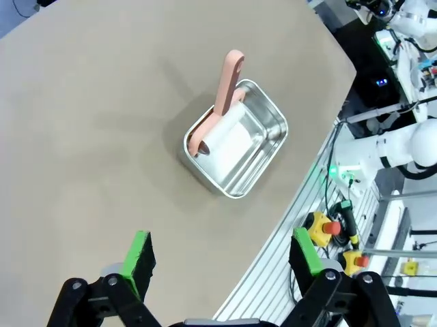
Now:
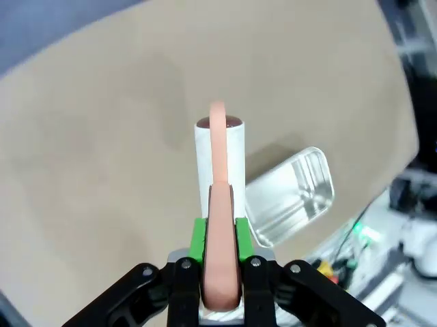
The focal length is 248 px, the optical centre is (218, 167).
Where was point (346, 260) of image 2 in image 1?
[338, 204]
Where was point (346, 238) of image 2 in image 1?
[327, 183]
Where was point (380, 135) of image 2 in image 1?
[308, 63]
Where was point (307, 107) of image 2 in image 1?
[221, 55]
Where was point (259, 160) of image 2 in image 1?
[191, 116]
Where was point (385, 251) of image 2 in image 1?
[372, 177]
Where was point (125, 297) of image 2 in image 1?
on the gripper
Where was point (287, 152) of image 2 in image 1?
hidden
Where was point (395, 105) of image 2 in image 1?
[310, 34]
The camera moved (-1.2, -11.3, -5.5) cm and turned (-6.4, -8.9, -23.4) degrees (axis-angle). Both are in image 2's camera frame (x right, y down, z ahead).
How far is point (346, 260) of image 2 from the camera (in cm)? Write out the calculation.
Match in image 1: (338, 204)
Lens distortion: too large to triangulate
Depth by eye ≈ 75.9 cm
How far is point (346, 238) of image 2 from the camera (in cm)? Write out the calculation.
Match in image 1: (327, 183)
Lens distortion: too large to triangulate
Depth by eye ≈ 76.1 cm
